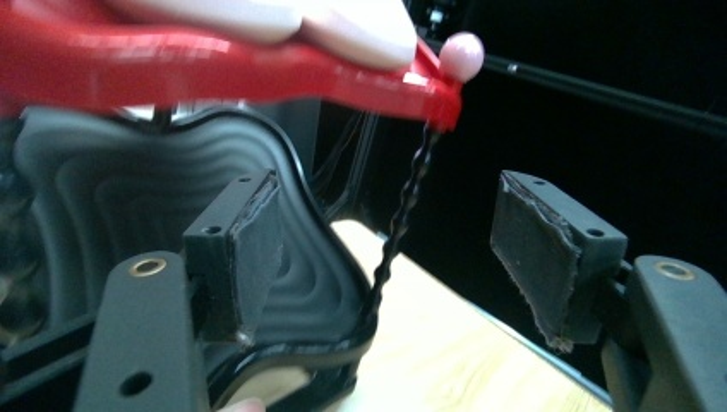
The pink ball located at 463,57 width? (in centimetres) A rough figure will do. ~3 centimetres
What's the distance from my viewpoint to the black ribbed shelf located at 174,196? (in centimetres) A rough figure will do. ~33 centimetres
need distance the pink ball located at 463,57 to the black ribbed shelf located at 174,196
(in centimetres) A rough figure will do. ~26 centimetres
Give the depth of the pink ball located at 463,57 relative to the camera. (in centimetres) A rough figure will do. ~26 centimetres
